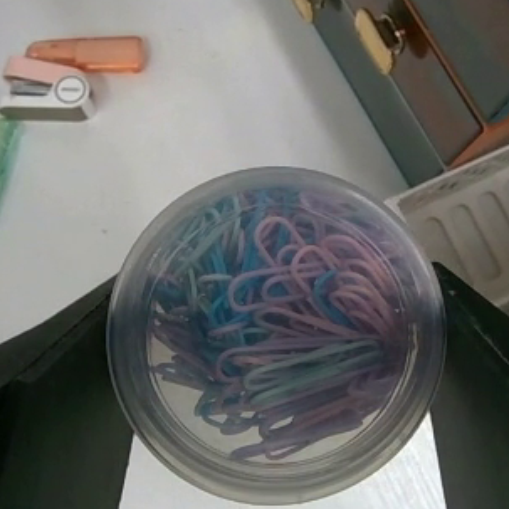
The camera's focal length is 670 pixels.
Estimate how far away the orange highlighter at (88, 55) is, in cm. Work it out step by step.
True size ≈ 8.6 cm
Opposite edges: (27, 55), (146, 55)
Size in the image = 146 − 27 = 119 px
Distance = focal length × true size ÷ size in the image = 670 × 8.6 ÷ 119 = 48.4 cm
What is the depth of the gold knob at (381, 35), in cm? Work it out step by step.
True size ≈ 3.1 cm
Opposite edges: (365, 10), (395, 57)
Size in the image = √((395 − 365)² + (57 − 10)²) = 56 px
Distance = focal length × true size ÷ size in the image = 670 × 3.1 ÷ 56 = 37.1 cm
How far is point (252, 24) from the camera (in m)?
0.51
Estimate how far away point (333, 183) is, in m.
0.13
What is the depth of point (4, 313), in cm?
43.9
